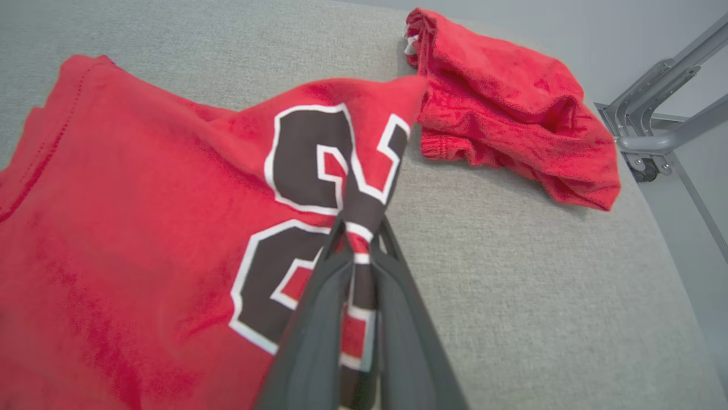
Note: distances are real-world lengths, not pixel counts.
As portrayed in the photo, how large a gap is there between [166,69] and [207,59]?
1.14 inches

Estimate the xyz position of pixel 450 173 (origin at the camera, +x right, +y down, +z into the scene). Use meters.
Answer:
(0.059, -0.018, 0.189)

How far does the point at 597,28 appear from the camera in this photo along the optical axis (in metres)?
0.572

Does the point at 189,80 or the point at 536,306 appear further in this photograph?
the point at 189,80

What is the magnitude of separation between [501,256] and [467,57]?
0.118 m

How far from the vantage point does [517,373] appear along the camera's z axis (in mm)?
141

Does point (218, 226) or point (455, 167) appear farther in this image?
point (455, 167)

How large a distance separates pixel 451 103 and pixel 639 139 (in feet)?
2.668

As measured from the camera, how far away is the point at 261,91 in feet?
0.646

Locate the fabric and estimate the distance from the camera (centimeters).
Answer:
(170,228), 14.1 centimeters

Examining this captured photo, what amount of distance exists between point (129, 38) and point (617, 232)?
1.302 ft

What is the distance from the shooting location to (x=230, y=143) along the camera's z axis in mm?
155

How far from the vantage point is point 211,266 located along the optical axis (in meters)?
0.133

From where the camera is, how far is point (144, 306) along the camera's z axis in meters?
0.123

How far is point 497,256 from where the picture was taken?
16.8 centimetres

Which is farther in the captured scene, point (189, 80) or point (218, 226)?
point (189, 80)

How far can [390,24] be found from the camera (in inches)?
10.89

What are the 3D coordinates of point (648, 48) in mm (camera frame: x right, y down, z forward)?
(644, -341, 594)
